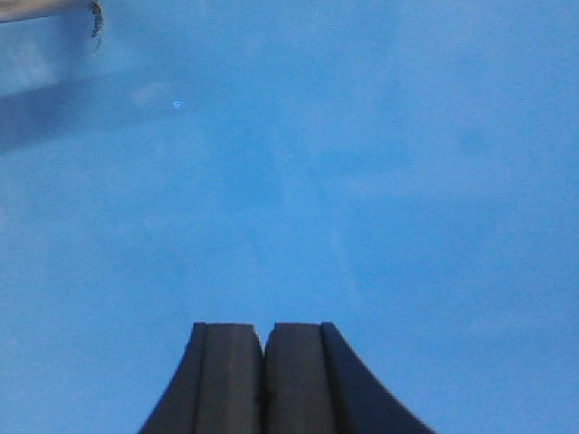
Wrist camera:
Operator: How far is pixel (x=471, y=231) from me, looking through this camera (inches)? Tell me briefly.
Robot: 14.4 in or so.
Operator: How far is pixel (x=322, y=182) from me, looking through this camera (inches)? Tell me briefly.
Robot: 13.6 in or so.
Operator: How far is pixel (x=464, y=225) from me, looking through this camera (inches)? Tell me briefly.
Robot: 14.3 in or so.
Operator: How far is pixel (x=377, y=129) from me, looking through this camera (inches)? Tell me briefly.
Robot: 13.2 in or so.
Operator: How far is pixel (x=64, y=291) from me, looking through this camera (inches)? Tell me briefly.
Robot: 14.3 in or so.
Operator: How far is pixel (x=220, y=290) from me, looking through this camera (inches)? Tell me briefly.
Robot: 14.4 in or so.
